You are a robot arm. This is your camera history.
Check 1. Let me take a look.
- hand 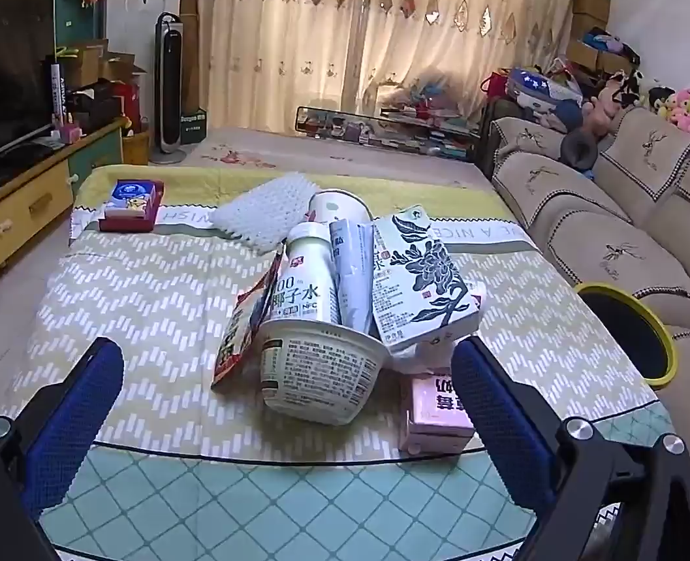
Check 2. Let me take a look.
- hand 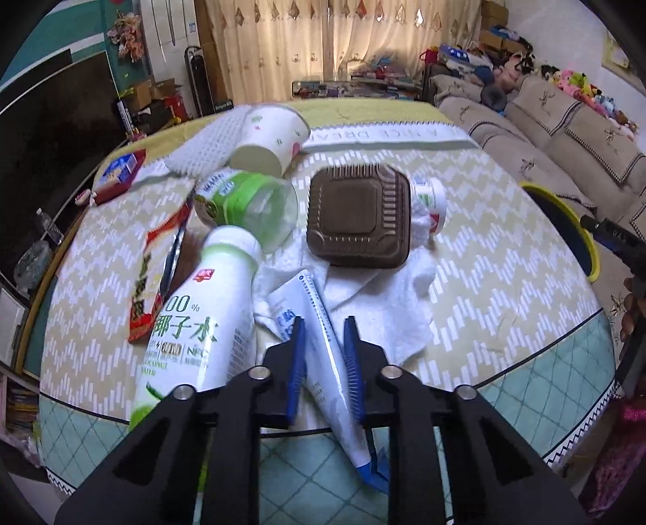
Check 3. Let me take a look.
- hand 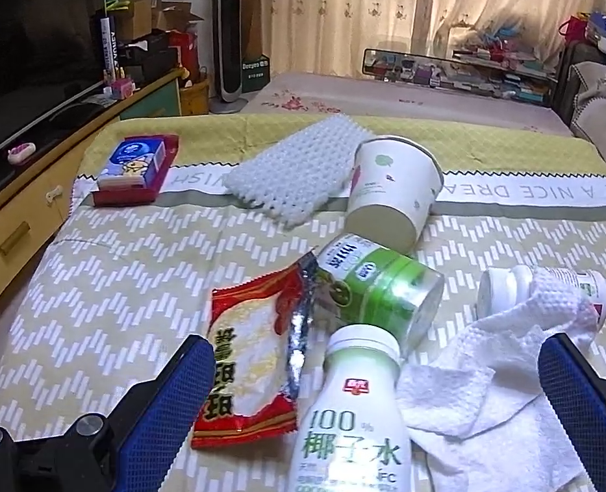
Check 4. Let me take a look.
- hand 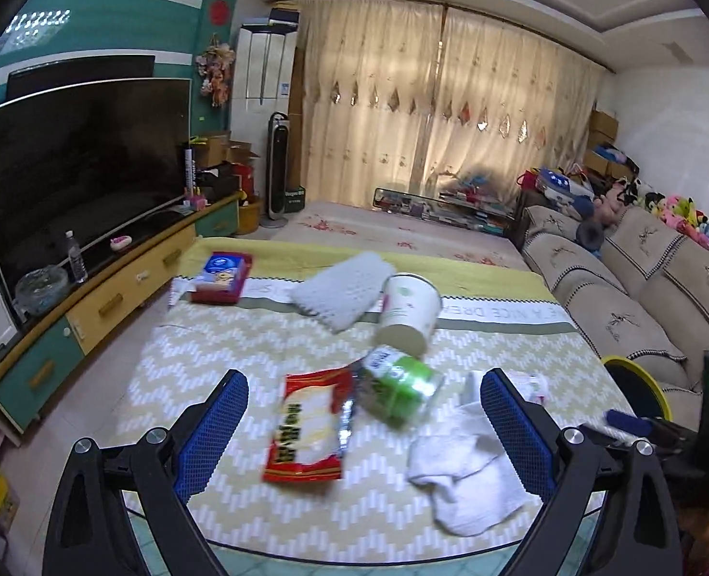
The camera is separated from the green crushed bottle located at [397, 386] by 240 mm.
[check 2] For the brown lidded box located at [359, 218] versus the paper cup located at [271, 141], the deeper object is the paper cup.
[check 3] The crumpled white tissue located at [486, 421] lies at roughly 194 mm from the camera.
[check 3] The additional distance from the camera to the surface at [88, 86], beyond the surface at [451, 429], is 1528 mm.
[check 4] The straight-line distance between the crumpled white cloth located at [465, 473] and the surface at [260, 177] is 2609 mm.
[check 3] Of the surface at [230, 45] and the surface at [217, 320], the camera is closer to the surface at [217, 320].
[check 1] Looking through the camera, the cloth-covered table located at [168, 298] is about 366 mm away.
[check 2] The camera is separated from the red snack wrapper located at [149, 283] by 149 mm.
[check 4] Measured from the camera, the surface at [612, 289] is 1171 mm away.
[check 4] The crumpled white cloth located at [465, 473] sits 211 mm from the camera.
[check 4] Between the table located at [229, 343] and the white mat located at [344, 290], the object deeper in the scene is the white mat.
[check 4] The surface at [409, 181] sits 2833 mm from the camera.
